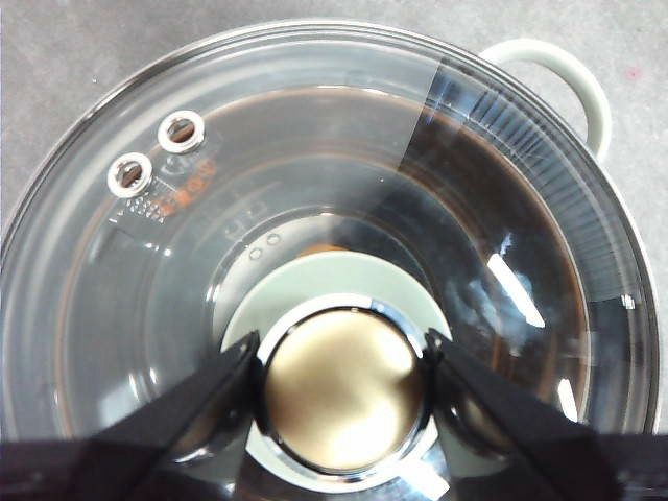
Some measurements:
**Estimate the camera's range to the spot at (469, 135). Answer in centimeters.**
18.9 centimeters, roughly.

**Let me know whether the spot at (542, 311) is farther from the camera than 40 centimeters. Write 1 for yes and 0 for no.**
0

**Of the spot at (143, 110) and the spot at (294, 373), which lies nearer to the camera?**
It's the spot at (294, 373).

**please estimate depth for the spot at (139, 87)
Answer in centimeters.**
17.1 centimeters from the camera.

**How far does the camera sit from the spot at (526, 193), in centimeters?**
Roughly 19.0 centimeters.

**Roughly how far is the spot at (542, 311) from the spot at (294, 373) in the actual scene, in centimeters?**
Roughly 14.0 centimeters in a straight line.

**Looking at this photo, what's the depth of the spot at (313, 320), in centimeters?**
Approximately 10.0 centimeters.

